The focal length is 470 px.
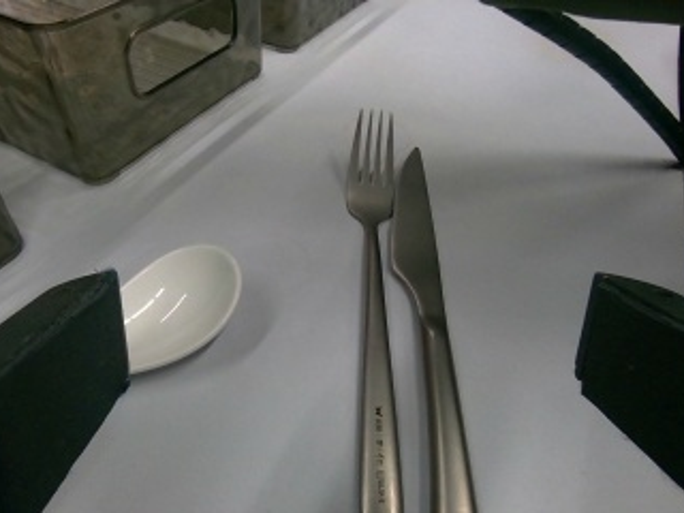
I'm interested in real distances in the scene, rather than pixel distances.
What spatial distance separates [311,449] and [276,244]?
9.2 centimetres

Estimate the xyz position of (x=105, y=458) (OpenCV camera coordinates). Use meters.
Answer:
(-0.074, 0.063, 0.139)

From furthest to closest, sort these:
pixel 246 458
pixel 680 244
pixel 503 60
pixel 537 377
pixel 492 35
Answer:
pixel 492 35, pixel 503 60, pixel 680 244, pixel 537 377, pixel 246 458

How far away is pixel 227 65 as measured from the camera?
27.1cm

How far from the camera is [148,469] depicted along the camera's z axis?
139mm

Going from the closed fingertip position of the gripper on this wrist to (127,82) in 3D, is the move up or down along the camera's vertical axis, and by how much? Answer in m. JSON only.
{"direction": "up", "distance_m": 0.088}

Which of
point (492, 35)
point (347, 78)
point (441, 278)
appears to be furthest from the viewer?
point (492, 35)

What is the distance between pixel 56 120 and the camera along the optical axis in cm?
19.6

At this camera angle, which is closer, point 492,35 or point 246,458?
point 246,458

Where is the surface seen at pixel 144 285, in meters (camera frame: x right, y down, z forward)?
(-0.078, 0.011, 0.177)

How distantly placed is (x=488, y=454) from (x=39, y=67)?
0.729 ft

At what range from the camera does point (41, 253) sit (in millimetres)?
189

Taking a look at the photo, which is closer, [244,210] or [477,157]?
[244,210]

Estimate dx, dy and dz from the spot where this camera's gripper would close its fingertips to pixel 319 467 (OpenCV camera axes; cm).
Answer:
(-0.9, 5.9, 3.2)

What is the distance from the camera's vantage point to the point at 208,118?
26.9 centimetres

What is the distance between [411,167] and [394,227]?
5.0cm

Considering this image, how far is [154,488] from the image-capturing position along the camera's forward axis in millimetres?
135

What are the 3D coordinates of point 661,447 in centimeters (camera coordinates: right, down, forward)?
(4.9, 2.9, 7.4)

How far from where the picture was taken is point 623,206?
0.842 ft

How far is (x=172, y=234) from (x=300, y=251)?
0.06 metres

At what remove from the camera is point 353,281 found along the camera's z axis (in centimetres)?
20.0

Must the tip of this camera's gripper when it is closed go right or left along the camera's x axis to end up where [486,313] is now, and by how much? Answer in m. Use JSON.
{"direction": "right", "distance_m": 0.058}

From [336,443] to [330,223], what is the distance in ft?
0.34

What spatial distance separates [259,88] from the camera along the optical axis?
29.8 centimetres

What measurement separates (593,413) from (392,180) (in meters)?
0.14

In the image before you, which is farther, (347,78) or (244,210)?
(347,78)

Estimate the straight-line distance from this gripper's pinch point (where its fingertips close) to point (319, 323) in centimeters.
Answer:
7.2
